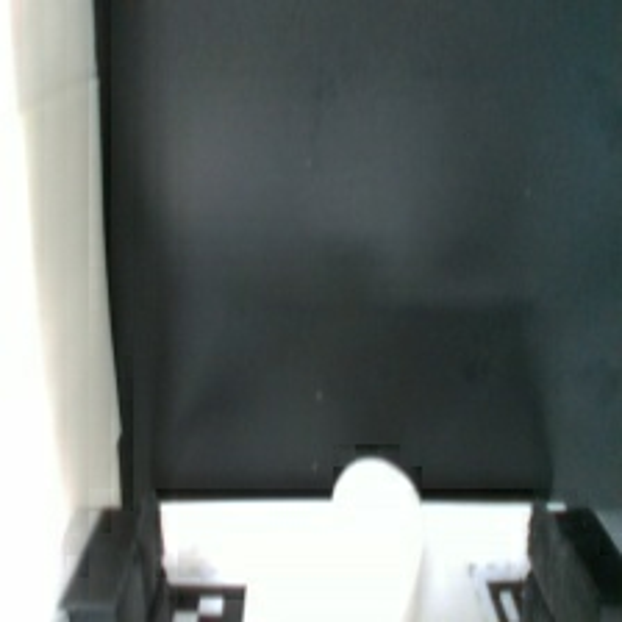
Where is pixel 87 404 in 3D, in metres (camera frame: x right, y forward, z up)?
(-0.049, 0.094, -0.012)

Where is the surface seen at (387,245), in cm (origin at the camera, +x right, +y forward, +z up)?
(1.7, 10.3, 0.8)

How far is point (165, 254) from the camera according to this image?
10.2cm

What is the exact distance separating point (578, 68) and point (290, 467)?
0.086m

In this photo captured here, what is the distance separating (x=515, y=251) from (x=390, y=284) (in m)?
0.030

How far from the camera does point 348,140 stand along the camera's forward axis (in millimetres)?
97

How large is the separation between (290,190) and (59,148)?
1.77 inches

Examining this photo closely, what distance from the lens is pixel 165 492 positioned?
4.59 inches

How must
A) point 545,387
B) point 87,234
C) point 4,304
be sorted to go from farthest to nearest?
point 545,387
point 87,234
point 4,304

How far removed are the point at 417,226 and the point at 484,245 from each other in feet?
0.054

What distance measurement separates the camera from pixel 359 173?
0.099 m

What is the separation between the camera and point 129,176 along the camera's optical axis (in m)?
0.097

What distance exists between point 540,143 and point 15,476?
4.43 inches

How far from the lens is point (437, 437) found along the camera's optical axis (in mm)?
115

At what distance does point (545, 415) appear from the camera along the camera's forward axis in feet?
0.377

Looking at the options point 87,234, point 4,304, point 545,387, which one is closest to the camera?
point 4,304

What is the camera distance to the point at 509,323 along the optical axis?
10.9cm

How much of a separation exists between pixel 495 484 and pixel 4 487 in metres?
0.113

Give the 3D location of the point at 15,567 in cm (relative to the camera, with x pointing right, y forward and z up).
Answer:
(-5.6, 8.1, -2.7)

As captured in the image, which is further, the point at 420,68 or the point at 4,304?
the point at 420,68

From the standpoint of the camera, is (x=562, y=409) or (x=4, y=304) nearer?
(x=4, y=304)

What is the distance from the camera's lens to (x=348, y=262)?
0.104m
